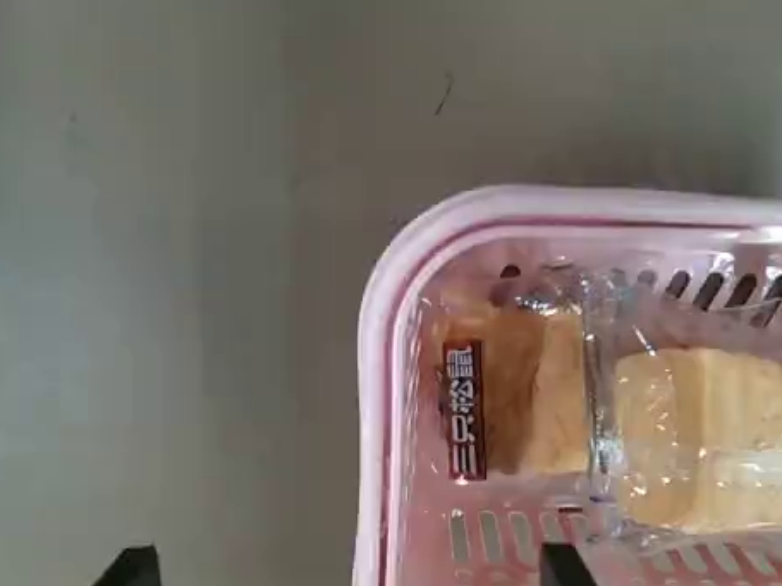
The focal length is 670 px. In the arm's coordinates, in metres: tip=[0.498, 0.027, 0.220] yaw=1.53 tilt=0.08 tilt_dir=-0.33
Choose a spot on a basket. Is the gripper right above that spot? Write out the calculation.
Basket: pixel (445, 579)
Spot straight below the gripper: (369, 461)
Error right in the picture ≈ 0.030 m
Error up in the picture ≈ -0.116 m
Picture right, in the arm's axes = (cos(yaw), sin(yaw)) = (cos(1.53), sin(1.53)) = (0.041, 0.999)
Picture up, in the arm's axes = (-sin(yaw), cos(yaw)) = (-0.999, 0.041)
Move = error right · picture right + error up · picture up = 0.030 · (0.041, 0.999) + (-0.116) · (-0.999, 0.041) = (0.117, 0.025) m
Goal = tip + move = (0.498, 0.027) + (0.117, 0.025) = (0.615, 0.052) m
Distance to move = √(0.117² + 0.025²) = 0.120 m
Lined up (within 0.02 m)? 0.120 ≥ 0.02, so no
